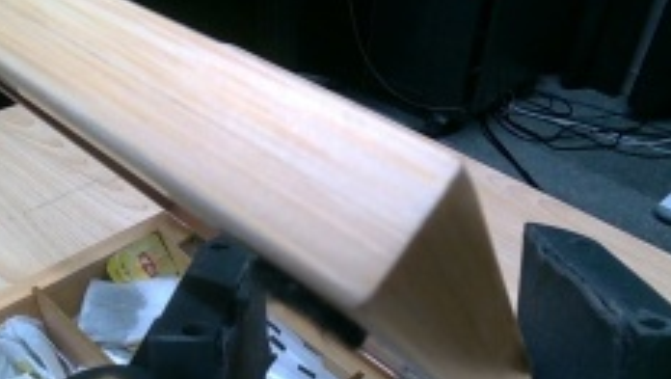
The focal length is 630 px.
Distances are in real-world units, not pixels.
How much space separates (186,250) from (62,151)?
0.780 feet

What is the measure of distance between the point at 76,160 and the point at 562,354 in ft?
1.583

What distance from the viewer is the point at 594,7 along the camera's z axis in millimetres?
2234

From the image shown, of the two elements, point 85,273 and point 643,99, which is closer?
point 85,273

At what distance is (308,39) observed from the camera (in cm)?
180.3

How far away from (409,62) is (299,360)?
1.690 metres

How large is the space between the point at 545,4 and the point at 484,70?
1.227 feet

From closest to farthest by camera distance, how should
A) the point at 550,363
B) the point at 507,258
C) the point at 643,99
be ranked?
the point at 550,363 < the point at 507,258 < the point at 643,99

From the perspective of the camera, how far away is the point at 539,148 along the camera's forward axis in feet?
6.500

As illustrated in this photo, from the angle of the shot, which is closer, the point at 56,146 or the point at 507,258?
the point at 507,258

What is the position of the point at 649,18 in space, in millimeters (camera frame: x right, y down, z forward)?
(1072, -580, 2166)

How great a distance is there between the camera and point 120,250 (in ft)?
1.031

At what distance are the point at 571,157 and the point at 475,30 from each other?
52.0 cm

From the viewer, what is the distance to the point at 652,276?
1.451 feet

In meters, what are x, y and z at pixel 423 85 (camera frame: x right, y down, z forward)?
(0.266, -0.310, 1.909)

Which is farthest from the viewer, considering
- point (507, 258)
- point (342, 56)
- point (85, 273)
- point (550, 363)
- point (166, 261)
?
point (342, 56)

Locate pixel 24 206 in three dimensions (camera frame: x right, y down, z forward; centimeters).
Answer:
(-22.2, 1.3, 45.0)

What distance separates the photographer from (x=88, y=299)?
0.974 ft

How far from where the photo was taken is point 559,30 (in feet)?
7.395

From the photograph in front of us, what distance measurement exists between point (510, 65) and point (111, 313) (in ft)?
6.291

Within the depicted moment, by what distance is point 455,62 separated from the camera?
1824mm

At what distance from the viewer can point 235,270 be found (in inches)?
3.28
